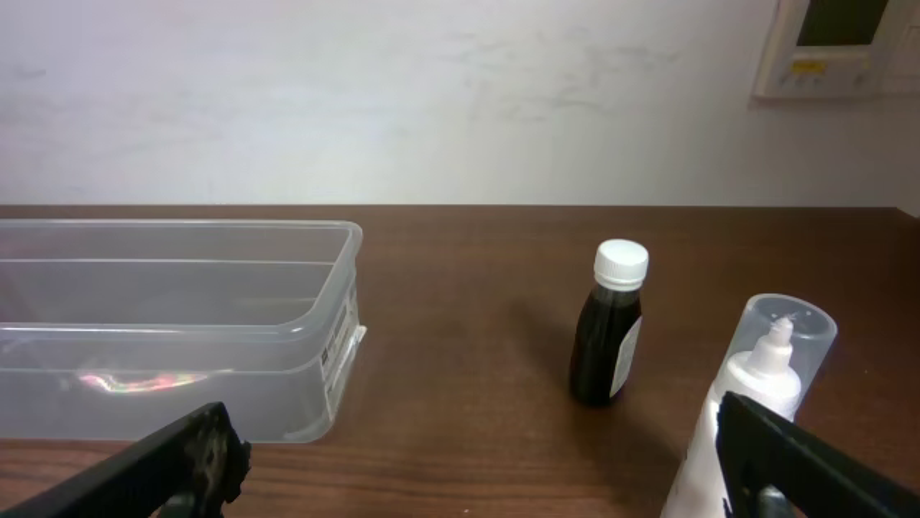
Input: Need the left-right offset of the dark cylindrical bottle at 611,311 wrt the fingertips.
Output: Just about 0.094 meters to the right.
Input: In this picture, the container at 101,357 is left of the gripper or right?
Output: It's left for the container at 101,357.
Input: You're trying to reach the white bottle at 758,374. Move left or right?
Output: Hmm, right.
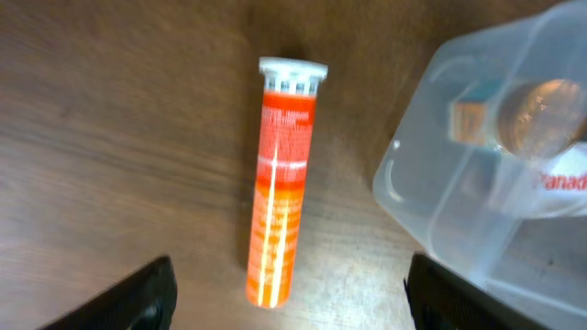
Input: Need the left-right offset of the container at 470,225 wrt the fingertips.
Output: Just about 0.136 meters to the right.
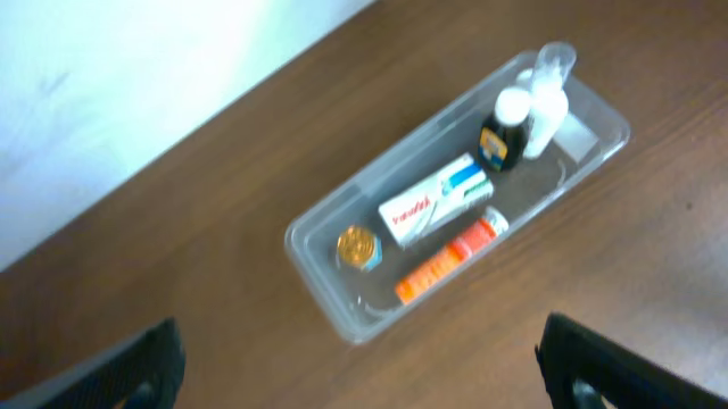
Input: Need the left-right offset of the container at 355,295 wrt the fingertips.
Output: Just about 0.009 meters to the left.
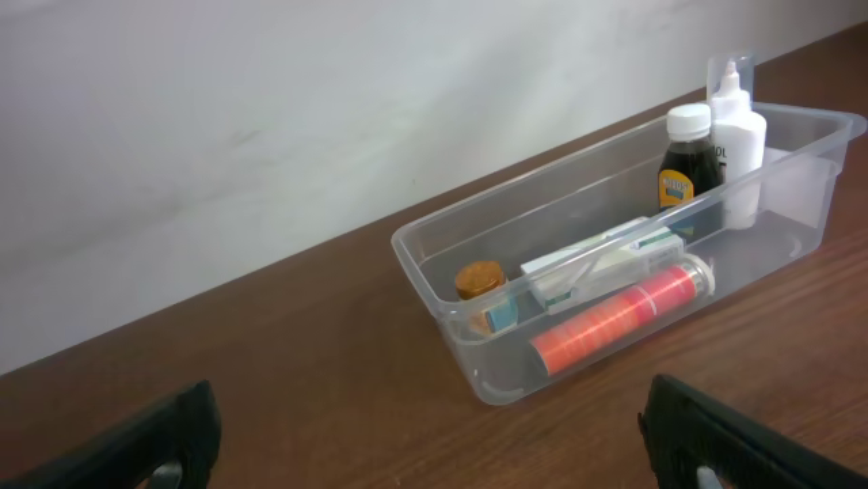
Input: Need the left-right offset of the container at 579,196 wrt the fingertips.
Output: Just about 0.130 meters to the right.
